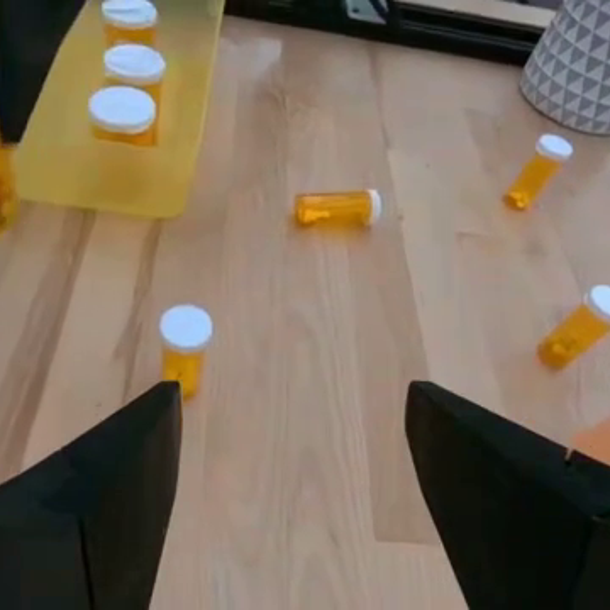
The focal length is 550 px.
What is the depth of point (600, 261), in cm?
44.7
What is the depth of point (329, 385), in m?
0.338
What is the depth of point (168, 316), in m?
0.278
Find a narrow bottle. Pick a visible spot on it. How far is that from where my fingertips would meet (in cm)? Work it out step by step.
Where the fingertips would meet: pixel (293, 401), depth: about 10.9 cm
Narrow bottle: pixel (551, 155), depth: about 43.0 cm
Ahead = object depth - fingertip depth = 43.0 - 10.9 = 32.1 cm
Right of the fingertips: about 23.5 cm
Down from the fingertips: about -13.9 cm
Straight-line distance = sqrt(ahead^2 + right^2 + down^2) = sqrt(32.1^2 + 23.5^2 + (-13.9)^2) = 42.1 cm
